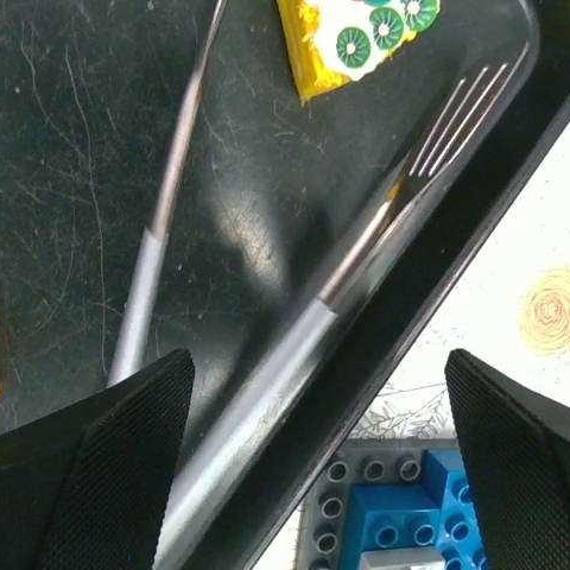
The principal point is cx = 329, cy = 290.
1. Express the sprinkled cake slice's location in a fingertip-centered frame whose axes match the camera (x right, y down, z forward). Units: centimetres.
(0.7, -9.5, 0.3)
